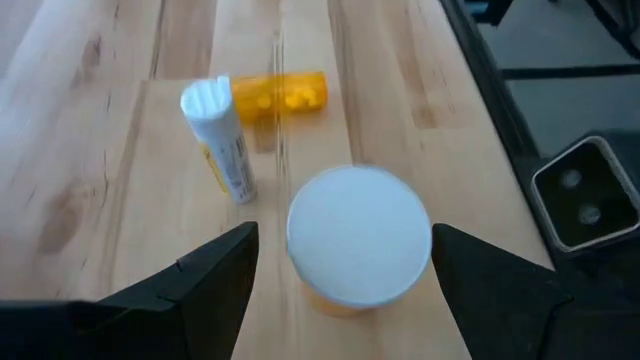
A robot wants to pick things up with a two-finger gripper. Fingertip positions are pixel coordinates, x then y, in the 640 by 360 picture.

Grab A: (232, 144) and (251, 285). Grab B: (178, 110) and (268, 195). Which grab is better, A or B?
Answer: B

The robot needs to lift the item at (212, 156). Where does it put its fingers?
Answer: [[177, 162], [271, 131]]

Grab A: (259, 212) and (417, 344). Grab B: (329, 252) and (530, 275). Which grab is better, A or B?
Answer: A

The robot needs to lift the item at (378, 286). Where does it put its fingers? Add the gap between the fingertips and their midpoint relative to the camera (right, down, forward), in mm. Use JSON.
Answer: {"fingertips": [[267, 226], [429, 289]], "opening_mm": 66, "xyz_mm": [9, 28, 123]}

